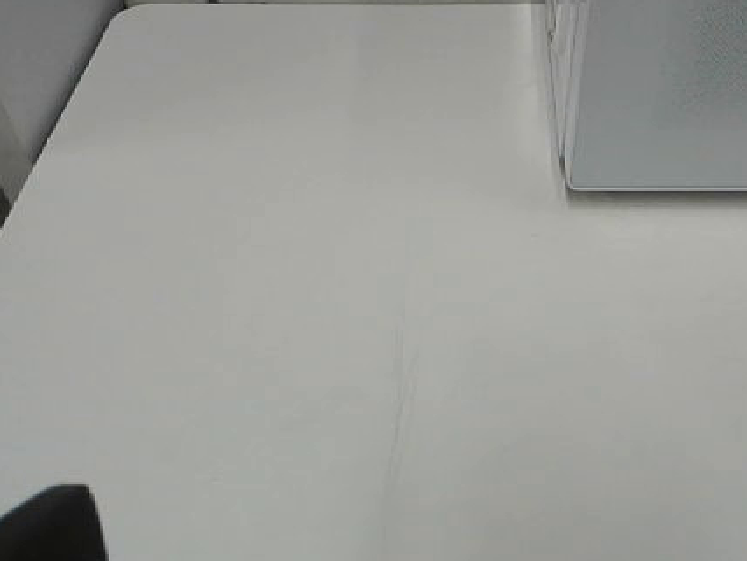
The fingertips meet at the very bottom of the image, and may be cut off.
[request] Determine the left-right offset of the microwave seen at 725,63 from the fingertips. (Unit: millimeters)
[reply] Right: 148 millimeters
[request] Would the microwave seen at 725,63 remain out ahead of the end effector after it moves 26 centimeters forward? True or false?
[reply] True
